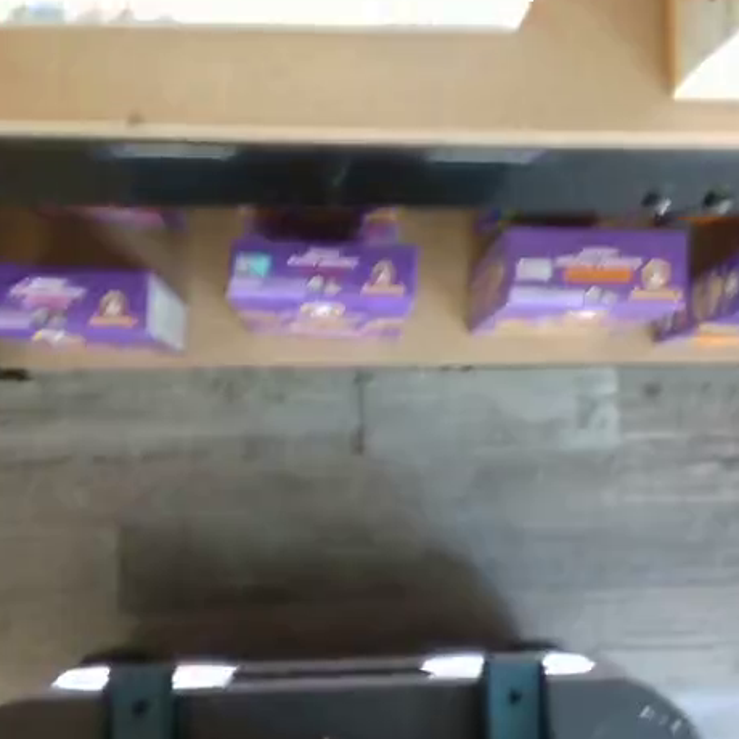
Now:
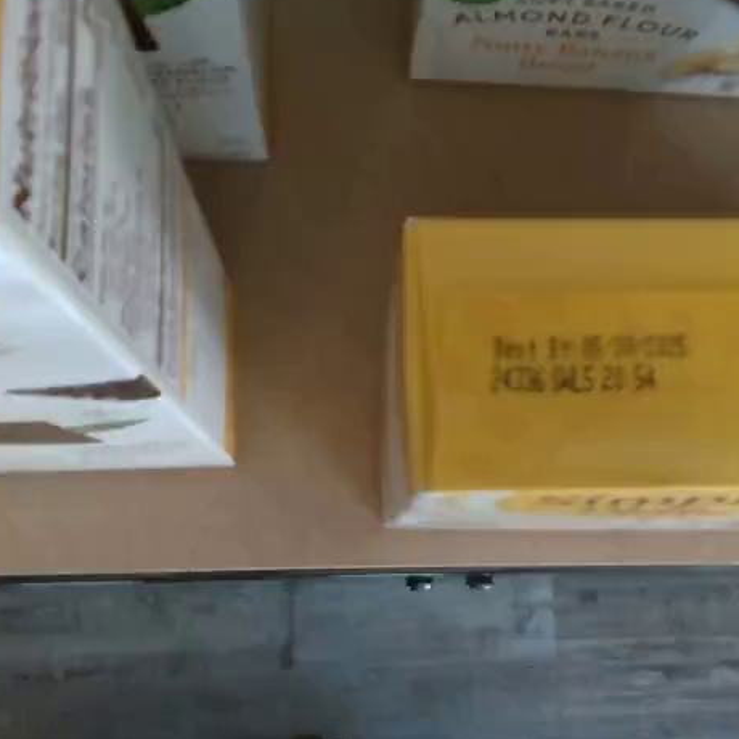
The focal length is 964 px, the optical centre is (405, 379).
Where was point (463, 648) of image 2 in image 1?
[528, 438]
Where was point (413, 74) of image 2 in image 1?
out of view
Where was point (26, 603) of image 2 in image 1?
[100, 388]
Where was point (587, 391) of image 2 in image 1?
out of view
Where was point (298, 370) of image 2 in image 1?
out of view
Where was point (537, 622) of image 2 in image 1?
[601, 415]
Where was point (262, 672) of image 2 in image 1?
[333, 457]
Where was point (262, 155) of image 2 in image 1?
out of view
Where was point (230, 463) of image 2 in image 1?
[512, 29]
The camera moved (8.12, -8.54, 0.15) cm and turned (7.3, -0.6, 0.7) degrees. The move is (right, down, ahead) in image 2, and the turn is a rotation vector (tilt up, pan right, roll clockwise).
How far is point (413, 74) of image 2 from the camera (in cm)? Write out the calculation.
Same point in image 1: out of view, so can't triangulate
Estimated depth ~ 30.0 cm
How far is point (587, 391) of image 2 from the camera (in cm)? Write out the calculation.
Same point in image 1: out of view, so can't triangulate
Estimated depth ~ 15.0 cm
